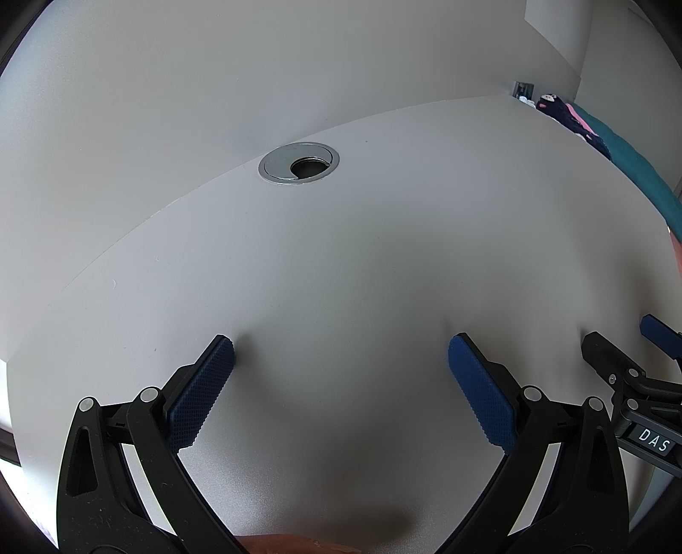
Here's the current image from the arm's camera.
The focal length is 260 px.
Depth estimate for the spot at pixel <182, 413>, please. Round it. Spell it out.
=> six centimetres
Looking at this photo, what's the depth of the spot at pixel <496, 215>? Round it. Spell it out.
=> seventeen centimetres
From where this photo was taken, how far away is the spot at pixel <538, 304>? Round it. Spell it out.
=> twelve centimetres
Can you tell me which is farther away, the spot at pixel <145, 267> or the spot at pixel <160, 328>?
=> the spot at pixel <145, 267>
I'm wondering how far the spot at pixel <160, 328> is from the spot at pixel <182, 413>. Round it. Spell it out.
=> seven centimetres
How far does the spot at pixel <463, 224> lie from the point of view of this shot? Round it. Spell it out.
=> sixteen centimetres
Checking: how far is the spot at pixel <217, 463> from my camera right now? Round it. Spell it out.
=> eight centimetres
